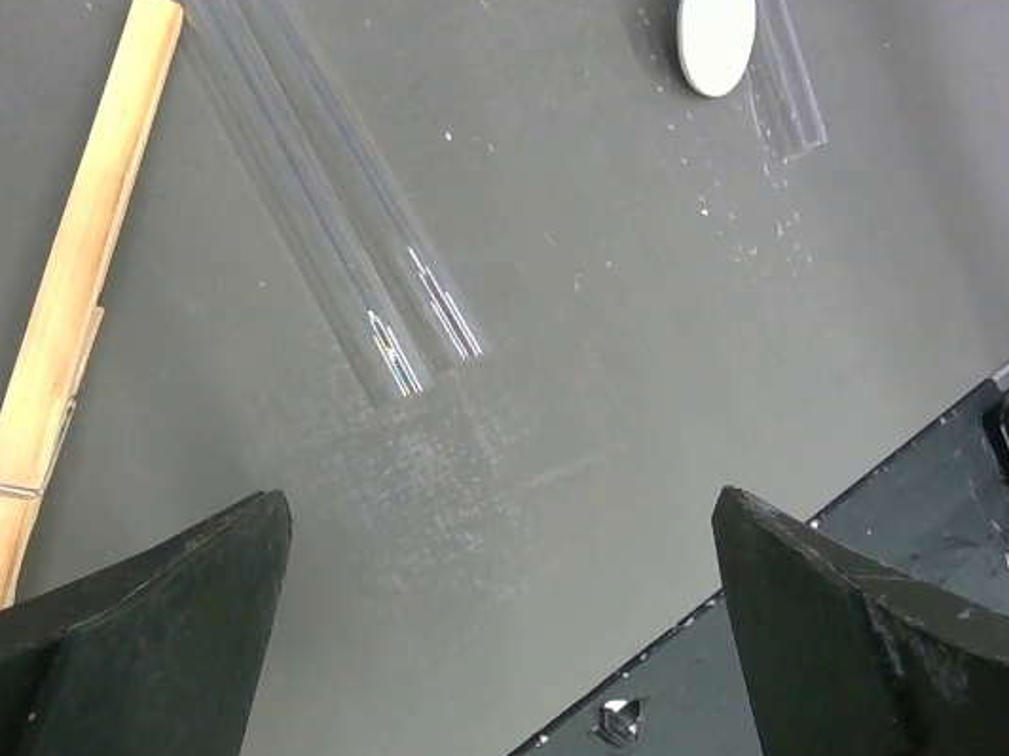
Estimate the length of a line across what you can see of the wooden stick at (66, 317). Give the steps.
True span ≈ 1.5 cm
Edges: (34, 308), (97, 327)
Span in the image = √((97 - 34)² + (327 - 308)²) = 66 px
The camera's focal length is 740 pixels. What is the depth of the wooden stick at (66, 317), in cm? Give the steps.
Distance from the camera = focal length × true span / span in the image = 740 × 1.5 / 66 = 16.8 cm
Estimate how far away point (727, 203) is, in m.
0.30
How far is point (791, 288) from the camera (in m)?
0.32
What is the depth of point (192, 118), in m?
0.21
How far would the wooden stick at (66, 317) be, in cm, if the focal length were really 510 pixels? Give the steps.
Distance from the camera = focal length × true span / span in the image = 510 × 1.5 / 66 = 11.6 cm
